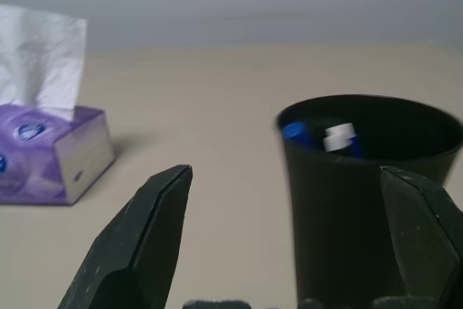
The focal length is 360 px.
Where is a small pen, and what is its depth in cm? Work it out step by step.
Pixel: (339, 138)
Endpoints: (323, 140), (358, 140)
Span in the image = 358 - 323 = 35 px
Actual span ≈ 1.9 cm
Depth = focal length · actual span / span in the image = 360 · 1.9 / 35 = 19.5 cm
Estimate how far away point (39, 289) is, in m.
0.23
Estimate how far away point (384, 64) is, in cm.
73.7
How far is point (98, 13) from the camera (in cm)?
131.7
